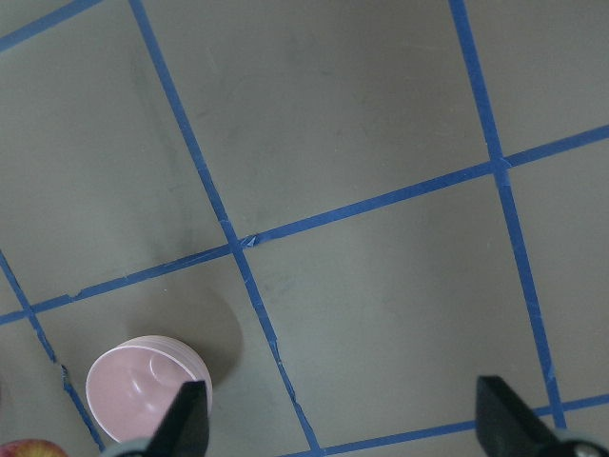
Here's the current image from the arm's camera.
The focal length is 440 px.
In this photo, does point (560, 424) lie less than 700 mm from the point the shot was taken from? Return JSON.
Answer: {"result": true}
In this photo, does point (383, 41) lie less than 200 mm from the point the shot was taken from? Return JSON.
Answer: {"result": false}
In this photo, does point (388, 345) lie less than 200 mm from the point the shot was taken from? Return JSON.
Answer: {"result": false}
